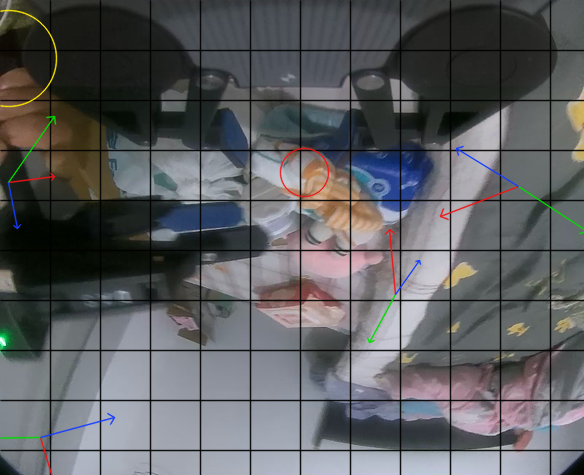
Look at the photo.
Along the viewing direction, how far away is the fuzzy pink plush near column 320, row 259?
324 mm

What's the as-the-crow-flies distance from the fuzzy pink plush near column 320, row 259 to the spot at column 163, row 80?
287 mm

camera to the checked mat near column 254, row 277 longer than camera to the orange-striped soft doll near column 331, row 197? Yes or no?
Yes

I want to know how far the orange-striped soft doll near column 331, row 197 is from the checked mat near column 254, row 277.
423 mm

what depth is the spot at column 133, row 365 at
1495 mm

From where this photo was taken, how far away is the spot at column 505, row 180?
162 mm

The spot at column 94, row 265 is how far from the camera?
97 mm

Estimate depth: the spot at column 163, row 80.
55 mm

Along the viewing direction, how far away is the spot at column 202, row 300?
1824 mm

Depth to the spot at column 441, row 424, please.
1340 mm

